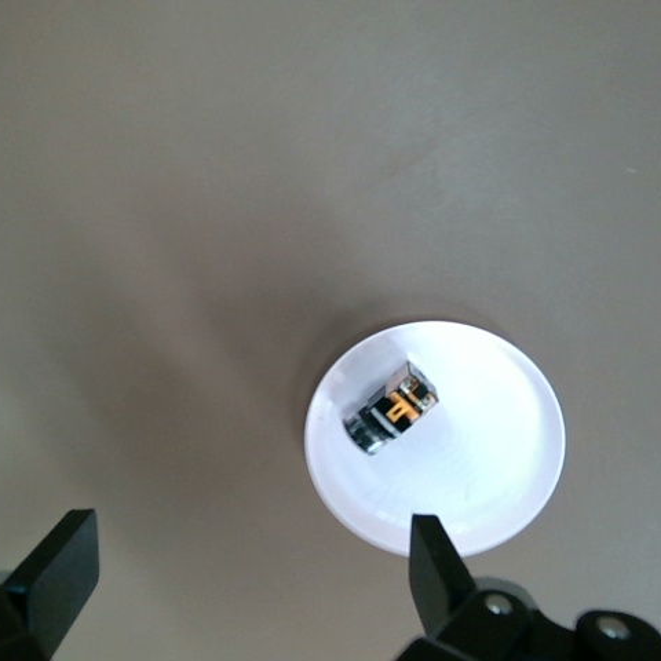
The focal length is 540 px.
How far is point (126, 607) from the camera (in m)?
0.493
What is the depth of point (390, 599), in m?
0.446
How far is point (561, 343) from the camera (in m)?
0.378
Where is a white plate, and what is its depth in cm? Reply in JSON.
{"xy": [478, 464], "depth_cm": 40.3}
